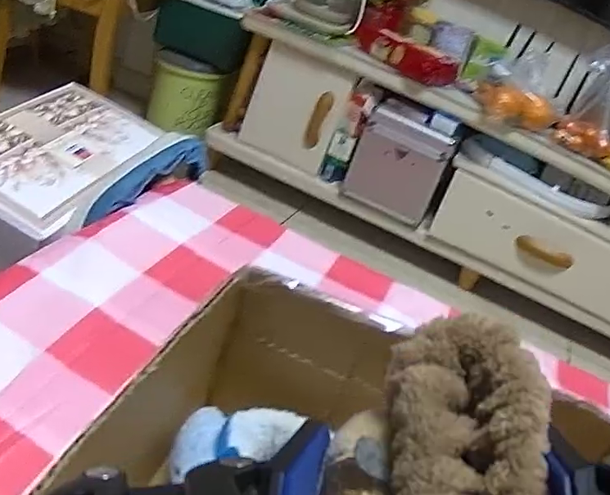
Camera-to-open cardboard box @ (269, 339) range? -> About 1.0 ft.
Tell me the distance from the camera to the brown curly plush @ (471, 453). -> About 0.4 ft.
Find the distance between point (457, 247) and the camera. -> About 4.5 ft.
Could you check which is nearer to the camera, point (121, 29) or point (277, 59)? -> Point (277, 59).
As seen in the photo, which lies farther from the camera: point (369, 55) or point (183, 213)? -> Point (369, 55).
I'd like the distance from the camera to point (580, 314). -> About 4.3 ft.
